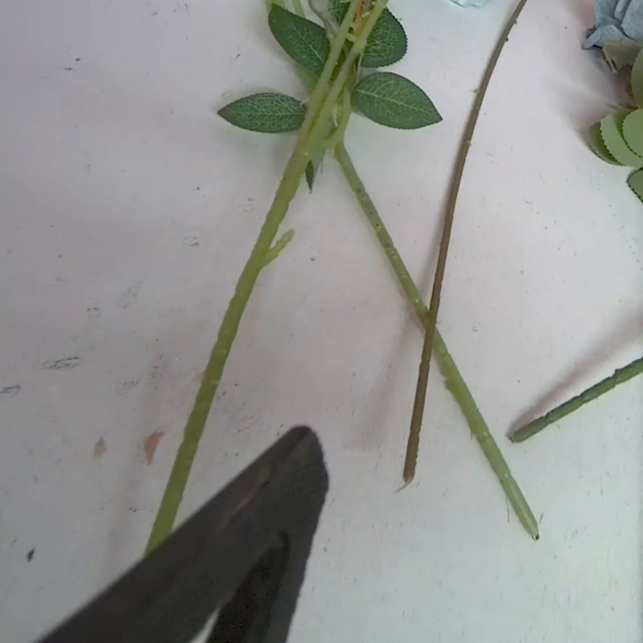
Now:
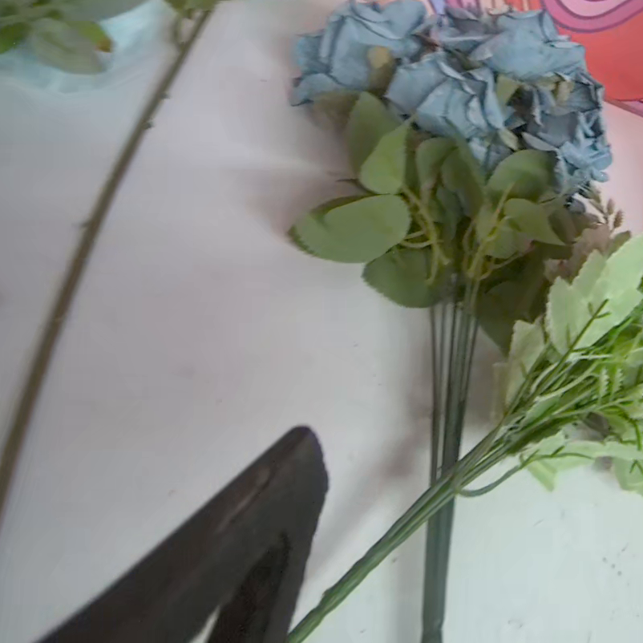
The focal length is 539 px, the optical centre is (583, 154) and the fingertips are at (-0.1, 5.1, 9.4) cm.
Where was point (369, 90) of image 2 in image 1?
out of view
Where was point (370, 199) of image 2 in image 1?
out of view
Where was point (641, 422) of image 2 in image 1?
out of view
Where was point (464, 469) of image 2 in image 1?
out of view
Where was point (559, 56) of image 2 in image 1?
out of view
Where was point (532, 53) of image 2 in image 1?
out of view
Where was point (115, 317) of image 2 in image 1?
[491, 153]
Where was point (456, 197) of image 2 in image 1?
out of view
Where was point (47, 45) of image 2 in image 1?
out of view
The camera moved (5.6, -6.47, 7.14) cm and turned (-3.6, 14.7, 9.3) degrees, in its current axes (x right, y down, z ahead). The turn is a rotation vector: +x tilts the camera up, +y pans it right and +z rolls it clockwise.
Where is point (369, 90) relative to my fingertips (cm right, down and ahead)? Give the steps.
Match in image 1: out of view, so can't triangulate
Depth by eye ≈ 31.1 cm
Right of the camera ≈ -12.4 cm
Down from the camera ≈ -3.4 cm
From the fingertips = (right, down, depth) − fingertips = (-12.4, -3.4, 31.1) − (-0.1, 5.1, 9.4) = (-12.3, -8.5, 21.7) cm
Would closing now pinch that exact spot? no
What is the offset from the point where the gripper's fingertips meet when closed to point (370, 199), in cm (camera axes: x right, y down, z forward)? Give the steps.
Match in image 1: out of view, so can't triangulate
Depth by eye ≈ 25.2 cm
Right of the camera = (x − centre x) × depth ÷ focal length = (370 − 583) × 25.2 ÷ 539 = -10.0 cm
Down from the camera = (y − centre y) × depth ÷ focal length = (199 − 154) × 25.2 ÷ 539 = 2.1 cm
From the fingertips = (right, down, depth) − fingertips = (-10.0, 2.1, 25.2) − (-0.1, 5.1, 9.4) = (-9.9, -3.0, 15.8) cm
Would closing now pinch that exact spot? no
